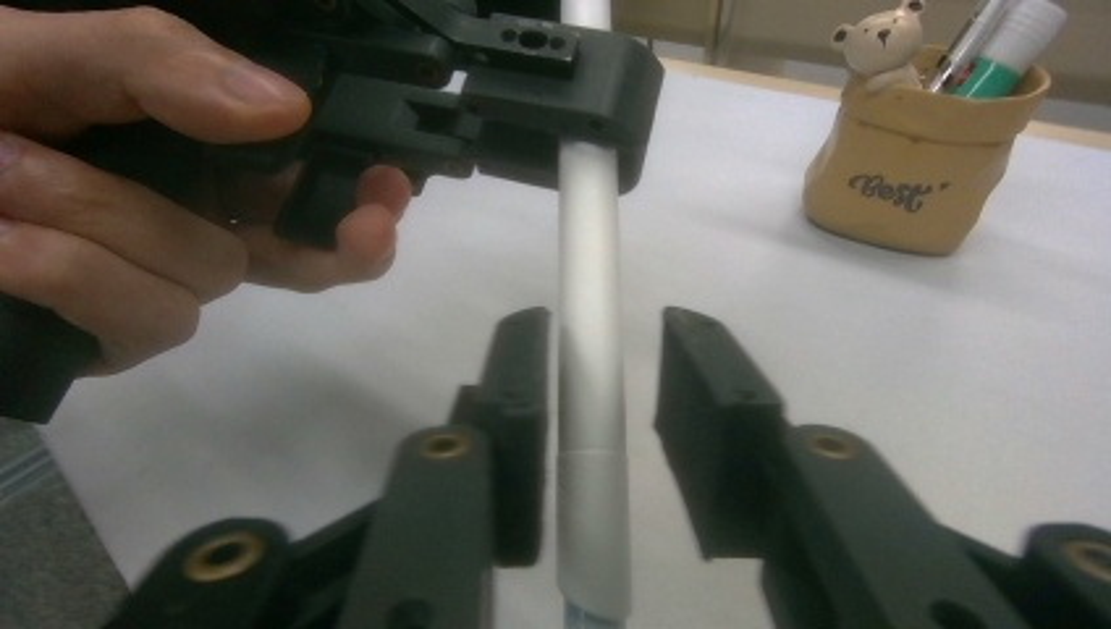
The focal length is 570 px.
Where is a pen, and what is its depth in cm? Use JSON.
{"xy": [970, 40], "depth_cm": 24.0}
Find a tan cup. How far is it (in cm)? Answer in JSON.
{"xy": [905, 174], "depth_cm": 25.3}
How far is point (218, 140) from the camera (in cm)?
11.4
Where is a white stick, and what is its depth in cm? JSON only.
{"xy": [590, 504], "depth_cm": 10.1}
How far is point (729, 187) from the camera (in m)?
0.338
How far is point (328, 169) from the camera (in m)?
0.147
